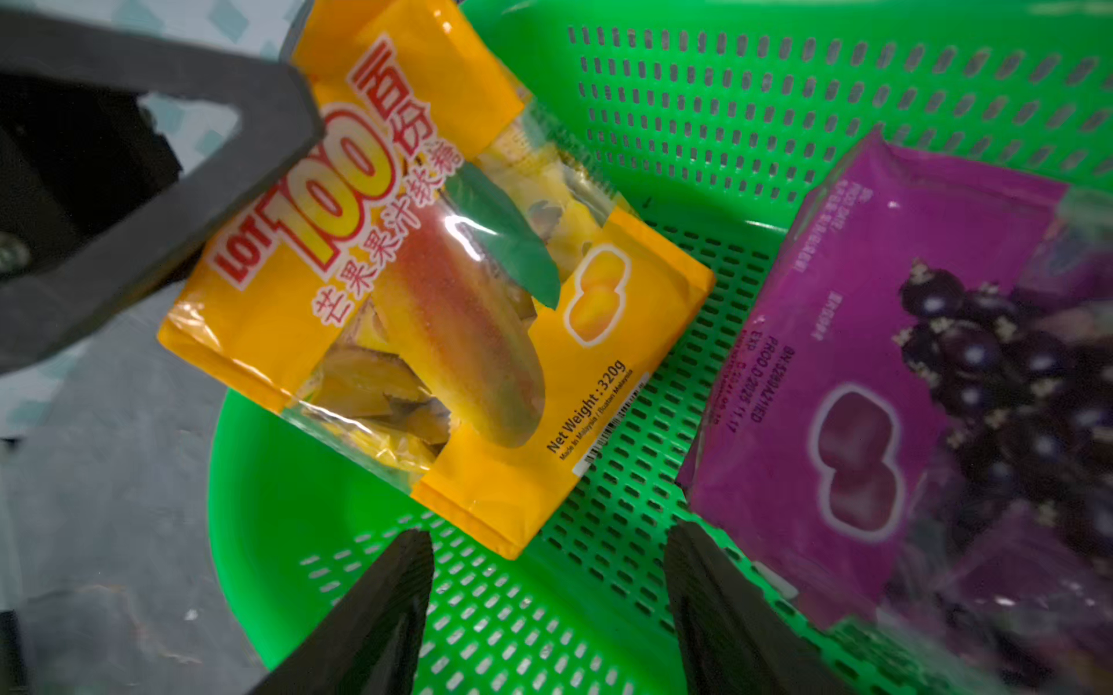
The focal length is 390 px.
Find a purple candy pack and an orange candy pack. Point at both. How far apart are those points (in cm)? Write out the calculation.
Purple candy pack: pixel (913, 387), depth ≈ 11.3 cm
Orange candy pack: pixel (438, 300), depth ≈ 12.8 cm
Offset in the image plane ≈ 14.5 cm
Depth offset = 12.8 − 11.3 = 1.5 cm
Total distance = √(offset in the image plane² + depth offset²) = √(14.5² + 1.5²) = 14.6 cm
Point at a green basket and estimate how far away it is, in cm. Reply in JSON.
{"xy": [716, 99], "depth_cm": 16.4}
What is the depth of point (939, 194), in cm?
12.0
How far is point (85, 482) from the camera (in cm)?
35.4
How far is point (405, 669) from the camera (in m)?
0.079
